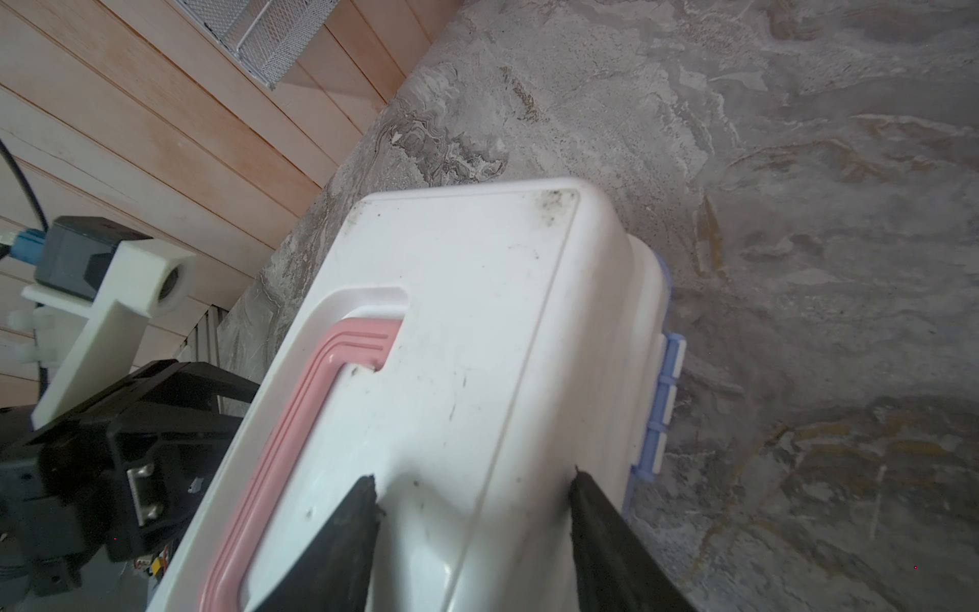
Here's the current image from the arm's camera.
Operator: How far does the blue hinge seen at (662,402) lie from the point of view of this shot, in centimeters? Roughly is fine. Don't use digits.
Robot: eleven centimetres
Operator: What translation, sideways and vertical only, points the jaws at the blue hinge seen at (662,402), in centimeters? Roughly is fine. Don't use digits.
Robot: right: seven centimetres, then up: one centimetre
